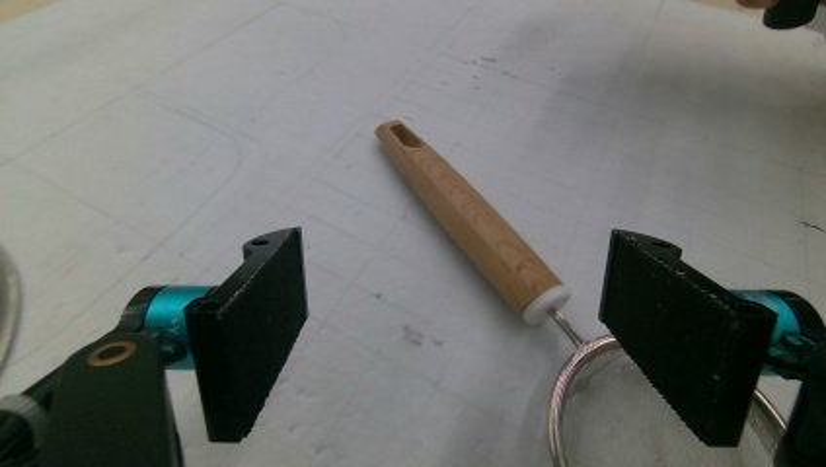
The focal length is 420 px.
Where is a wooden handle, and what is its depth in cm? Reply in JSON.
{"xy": [528, 287], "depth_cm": 14.8}
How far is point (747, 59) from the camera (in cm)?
30.1
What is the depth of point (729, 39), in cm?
31.8
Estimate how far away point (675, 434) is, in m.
0.14
